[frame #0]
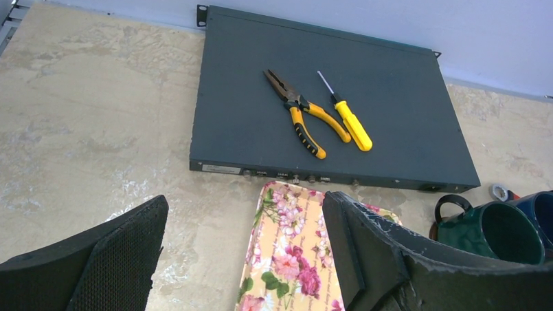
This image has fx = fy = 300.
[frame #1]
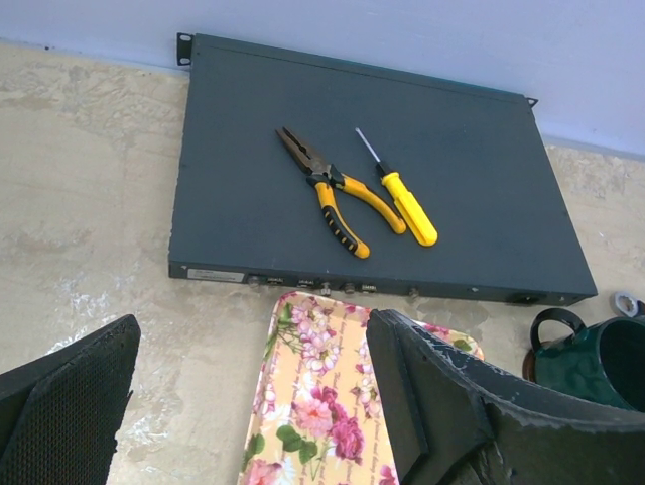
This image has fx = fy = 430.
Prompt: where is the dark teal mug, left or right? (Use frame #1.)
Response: Right.

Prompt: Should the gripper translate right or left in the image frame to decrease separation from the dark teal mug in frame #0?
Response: Right.

